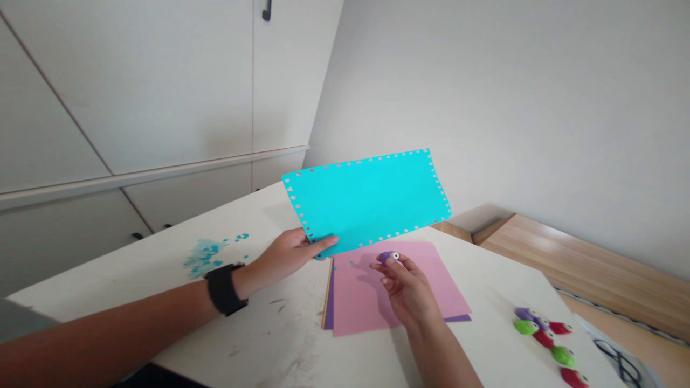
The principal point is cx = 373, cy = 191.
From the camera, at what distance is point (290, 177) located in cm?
24.4

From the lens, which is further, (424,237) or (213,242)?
(424,237)

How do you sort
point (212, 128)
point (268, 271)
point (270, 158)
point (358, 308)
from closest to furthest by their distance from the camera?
1. point (268, 271)
2. point (358, 308)
3. point (212, 128)
4. point (270, 158)

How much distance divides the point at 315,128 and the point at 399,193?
33.31 inches

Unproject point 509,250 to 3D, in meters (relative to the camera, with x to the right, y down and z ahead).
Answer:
(0.812, 0.468, 1.003)

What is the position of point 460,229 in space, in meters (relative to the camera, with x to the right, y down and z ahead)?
(0.616, 0.363, 1.200)

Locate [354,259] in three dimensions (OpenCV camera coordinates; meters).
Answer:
(-0.044, 0.205, 0.384)

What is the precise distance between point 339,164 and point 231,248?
295 millimetres

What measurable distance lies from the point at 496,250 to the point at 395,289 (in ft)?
3.395

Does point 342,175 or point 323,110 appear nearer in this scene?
point 342,175

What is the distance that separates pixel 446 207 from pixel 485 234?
3.039 feet

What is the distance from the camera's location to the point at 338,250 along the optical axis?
0.302m

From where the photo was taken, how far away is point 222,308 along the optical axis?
20.8 centimetres

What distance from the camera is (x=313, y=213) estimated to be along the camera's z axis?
0.283 metres

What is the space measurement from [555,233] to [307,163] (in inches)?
62.08

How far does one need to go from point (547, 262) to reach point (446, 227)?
61.9 centimetres

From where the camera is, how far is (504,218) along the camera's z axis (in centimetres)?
99.9

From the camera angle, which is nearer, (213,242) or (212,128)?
(213,242)

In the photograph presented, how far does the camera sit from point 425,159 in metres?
0.359

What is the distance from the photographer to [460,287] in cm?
42.0

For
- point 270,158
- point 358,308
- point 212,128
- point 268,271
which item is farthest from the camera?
point 270,158

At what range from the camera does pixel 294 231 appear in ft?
0.912

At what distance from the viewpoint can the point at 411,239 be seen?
52.5 centimetres
